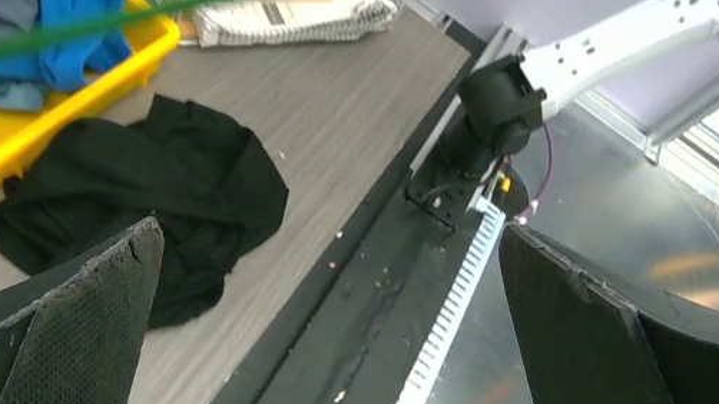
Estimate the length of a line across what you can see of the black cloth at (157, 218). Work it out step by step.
True size ≈ 17.6 cm
Edges: (58, 135), (225, 275)
Size in the image = √((225 − 58)² + (275 − 135)²) = 218 px
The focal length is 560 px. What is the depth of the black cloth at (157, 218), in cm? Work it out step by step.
Distance = focal length × true size / size in the image = 560 × 17.6 / 218 = 45.2 cm
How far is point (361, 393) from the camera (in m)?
0.491
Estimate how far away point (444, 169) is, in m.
0.660
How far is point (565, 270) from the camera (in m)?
0.109
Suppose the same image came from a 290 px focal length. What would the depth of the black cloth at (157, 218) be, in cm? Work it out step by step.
Distance = focal length × true size / size in the image = 290 × 17.6 / 218 = 23.4 cm
